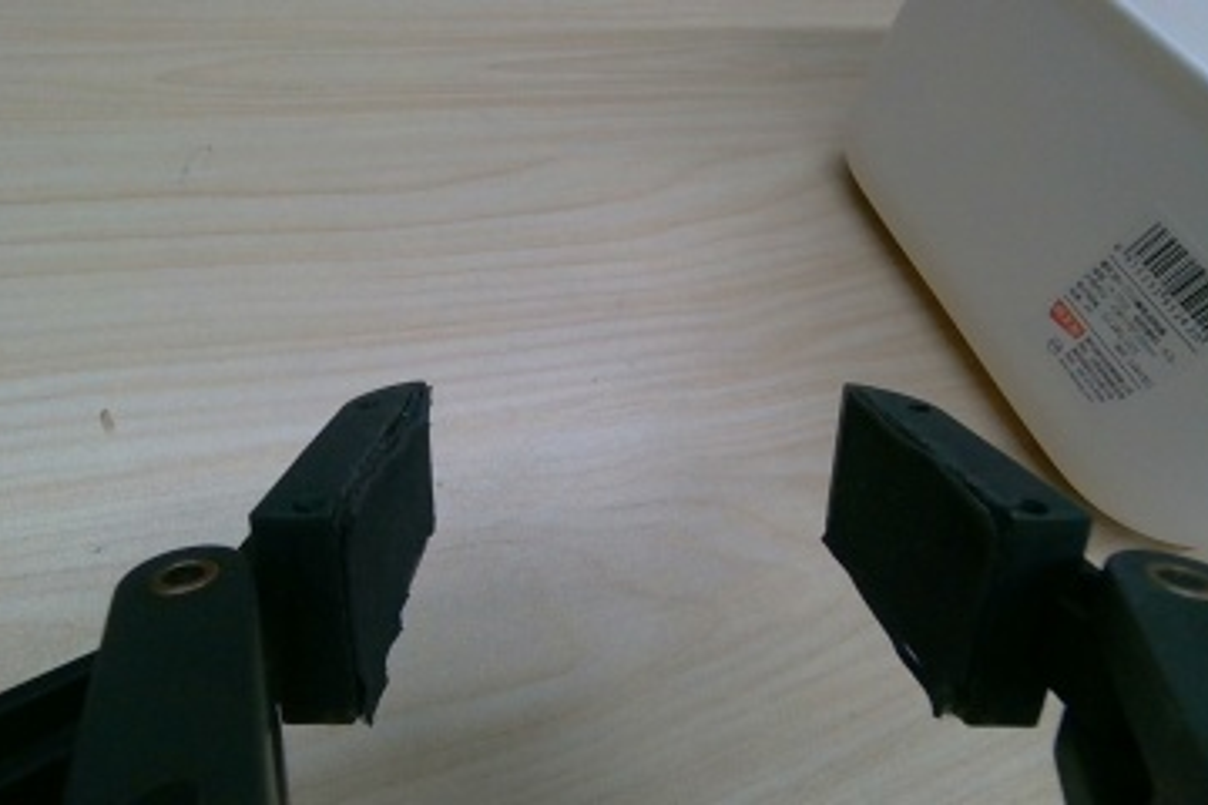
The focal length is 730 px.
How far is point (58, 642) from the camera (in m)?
0.128
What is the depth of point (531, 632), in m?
0.144
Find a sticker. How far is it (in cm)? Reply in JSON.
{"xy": [1145, 310], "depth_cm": 14.9}
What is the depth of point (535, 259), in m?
0.199
